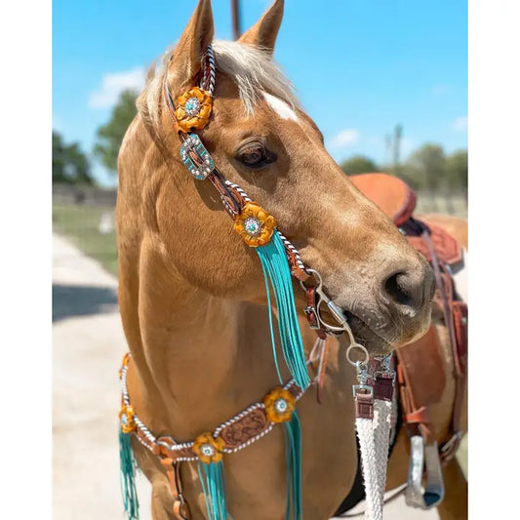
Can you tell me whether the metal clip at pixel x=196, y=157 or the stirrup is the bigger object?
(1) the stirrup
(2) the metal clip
(1)
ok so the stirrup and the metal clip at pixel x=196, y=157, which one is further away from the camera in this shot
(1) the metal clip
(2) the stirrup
(2)
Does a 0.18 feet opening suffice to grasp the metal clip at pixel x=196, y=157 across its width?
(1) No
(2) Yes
(2)
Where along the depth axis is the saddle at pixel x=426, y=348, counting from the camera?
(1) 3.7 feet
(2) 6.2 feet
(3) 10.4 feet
(2)
